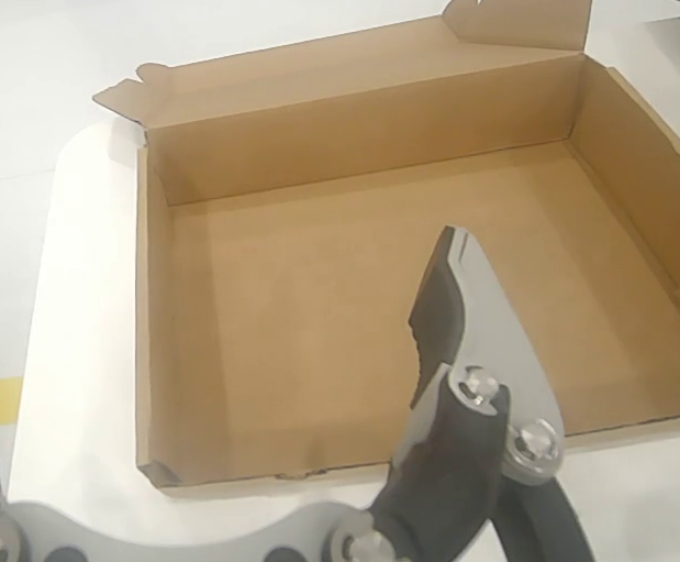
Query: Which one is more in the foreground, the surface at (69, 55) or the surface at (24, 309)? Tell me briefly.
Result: The surface at (24, 309) is nearer.
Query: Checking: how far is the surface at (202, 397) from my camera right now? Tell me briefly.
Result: 12.6 inches or so.
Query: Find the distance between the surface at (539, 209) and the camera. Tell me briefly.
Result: Depth: 15.7 inches.
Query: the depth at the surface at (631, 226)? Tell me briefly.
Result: It's about 15.3 inches away.
